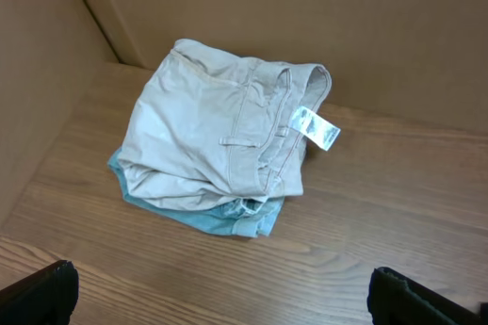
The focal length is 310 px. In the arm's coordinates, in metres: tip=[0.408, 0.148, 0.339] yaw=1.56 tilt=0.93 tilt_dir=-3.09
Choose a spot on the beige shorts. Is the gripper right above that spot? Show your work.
Beige shorts: at (224, 141)
Where the gripper would land: (244, 314)
Offset right in the image ≈ -0.021 m
Offset up in the image ≈ 0.210 m
Image right, in the arm's axes = (cos(yaw), sin(yaw)) = (cos(1.56), sin(1.56)) = (0.011, 1.000)
Image up, in the arm's axes = (-sin(yaw), cos(yaw)) = (-1.000, 0.011)
Move = offset right · image right + offset up · image up = -0.021 · (0.011, 1.000) + 0.210 · (-1.000, 0.011) = (-0.210, -0.019) m
Target = tip + move = (0.408, 0.148) + (-0.210, -0.019) = (0.198, 0.129) m
Distance to move = √((-0.210)² + (-0.019)²) = 0.211 m
Lined up (within 0.02 m)? 0.211 ≥ 0.02, so no
